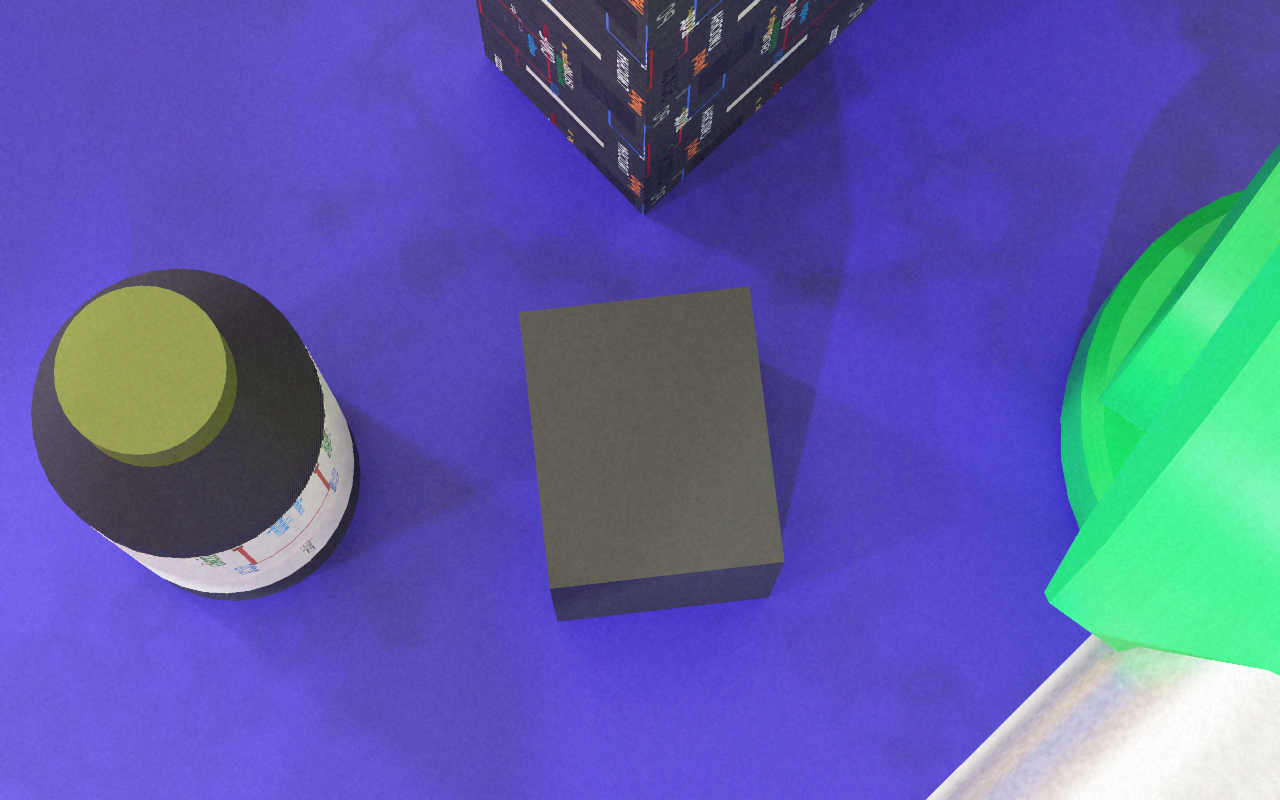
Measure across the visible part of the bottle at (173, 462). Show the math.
Actual span ≈ 5.1 cm
Endpoints: (102, 534), (299, 337)
Span in the image = √((299 − 102)² + (534 − 337)²) = 279 px
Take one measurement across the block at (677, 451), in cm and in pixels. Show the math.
Actual span ≈ 4.6 cm
Endpoints: (536, 467), (768, 441)
Span in the image = √((768 − 536)² + (467 − 441)²) = 233 px
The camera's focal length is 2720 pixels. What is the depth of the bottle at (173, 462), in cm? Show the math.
Distance from the camera = focal length × actual span / span in the image = 2720 × 5.1 / 279 = 49.7 cm
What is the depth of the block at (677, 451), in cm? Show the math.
Distance from the camera = focal length × actual span / span in the image = 2720 × 4.6 / 233 = 53.7 cm
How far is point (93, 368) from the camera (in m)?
0.473
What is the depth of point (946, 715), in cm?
58.1
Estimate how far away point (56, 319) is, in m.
0.597
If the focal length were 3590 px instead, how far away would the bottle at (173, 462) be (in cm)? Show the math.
Distance from the camera = focal length × actual span / span in the image = 3590 × 5.1 / 279 = 65.6 cm
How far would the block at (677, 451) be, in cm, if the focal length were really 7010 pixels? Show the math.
Distance from the camera = focal length × actual span / span in the image = 7010 × 4.6 / 233 = 138.4 cm
